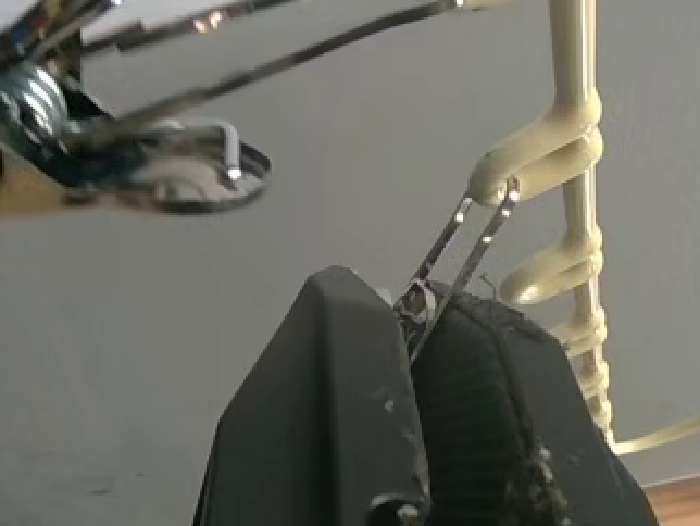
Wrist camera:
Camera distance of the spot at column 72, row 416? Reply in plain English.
Close to 59.8 cm.

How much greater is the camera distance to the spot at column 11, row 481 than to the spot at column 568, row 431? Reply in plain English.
Close to 52.3 cm.

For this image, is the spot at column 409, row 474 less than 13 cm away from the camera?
yes

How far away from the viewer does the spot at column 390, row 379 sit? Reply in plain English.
The spot at column 390, row 379 sits about 7.2 cm away.

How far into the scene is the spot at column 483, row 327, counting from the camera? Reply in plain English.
Its depth is about 8.5 cm.

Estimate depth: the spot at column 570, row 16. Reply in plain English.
Around 13.8 cm.

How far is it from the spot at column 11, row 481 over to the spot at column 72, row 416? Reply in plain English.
That's roughly 6.3 cm.

